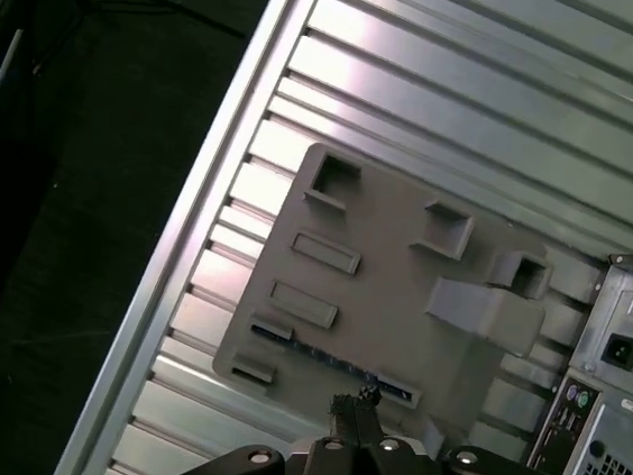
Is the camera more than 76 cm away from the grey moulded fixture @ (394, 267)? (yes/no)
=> No
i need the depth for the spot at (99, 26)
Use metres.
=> About 1.200 m
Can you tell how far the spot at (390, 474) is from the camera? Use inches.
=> About 4.0 in
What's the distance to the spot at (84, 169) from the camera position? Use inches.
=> About 46.5 in
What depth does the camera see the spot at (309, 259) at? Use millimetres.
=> About 364 mm
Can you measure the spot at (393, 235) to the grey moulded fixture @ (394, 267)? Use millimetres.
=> About 27 mm
